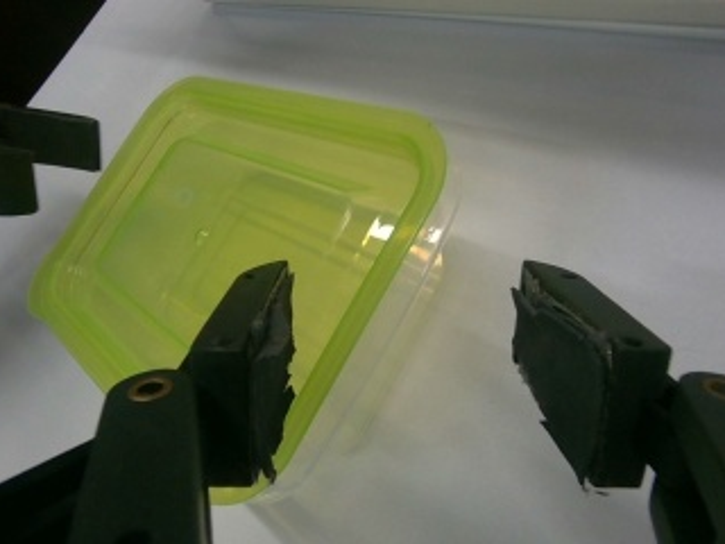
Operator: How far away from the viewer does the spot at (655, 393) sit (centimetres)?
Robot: It's 7.0 cm away.
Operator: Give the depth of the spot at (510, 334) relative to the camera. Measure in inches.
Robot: The depth is 5.9 in.
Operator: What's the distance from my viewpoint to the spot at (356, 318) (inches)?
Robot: It's about 5.0 in away.
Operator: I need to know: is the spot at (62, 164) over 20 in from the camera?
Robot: nope
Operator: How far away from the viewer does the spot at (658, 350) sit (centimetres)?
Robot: I'd estimate 6.8 cm.
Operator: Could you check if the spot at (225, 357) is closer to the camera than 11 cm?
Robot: yep
